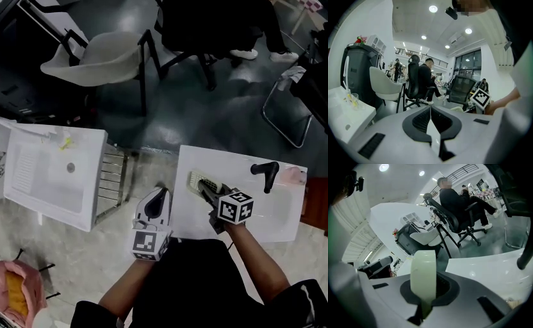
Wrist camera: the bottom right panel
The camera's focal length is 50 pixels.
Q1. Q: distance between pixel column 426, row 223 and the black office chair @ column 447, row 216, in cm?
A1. Around 258.9 centimeters

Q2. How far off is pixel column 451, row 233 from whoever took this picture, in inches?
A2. Around 65.4 inches

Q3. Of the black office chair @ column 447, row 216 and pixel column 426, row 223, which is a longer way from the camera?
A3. Pixel column 426, row 223

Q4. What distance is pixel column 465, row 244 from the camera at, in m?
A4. Around 0.875 meters

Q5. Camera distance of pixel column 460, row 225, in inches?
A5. Around 23.9 inches

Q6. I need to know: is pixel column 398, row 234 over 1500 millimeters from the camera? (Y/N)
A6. N

